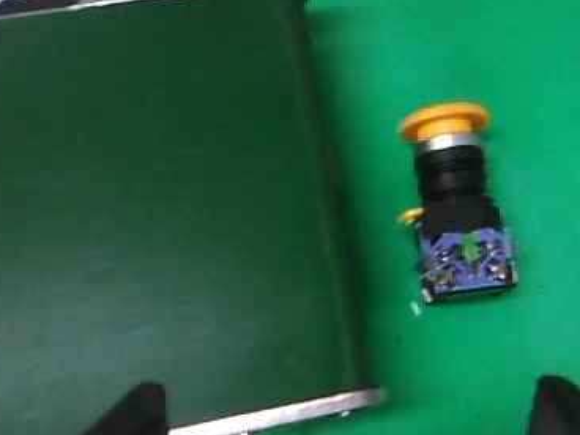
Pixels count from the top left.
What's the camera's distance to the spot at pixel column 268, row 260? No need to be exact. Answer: 0.26 meters from the camera.
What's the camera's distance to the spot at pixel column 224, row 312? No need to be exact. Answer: 0.25 meters from the camera.
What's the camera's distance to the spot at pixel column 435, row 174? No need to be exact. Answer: 0.31 meters from the camera.
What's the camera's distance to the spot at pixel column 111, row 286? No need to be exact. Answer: 0.26 meters from the camera.
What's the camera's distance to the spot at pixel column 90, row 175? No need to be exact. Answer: 0.27 meters from the camera.
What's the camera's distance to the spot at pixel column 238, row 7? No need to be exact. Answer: 0.29 meters from the camera.
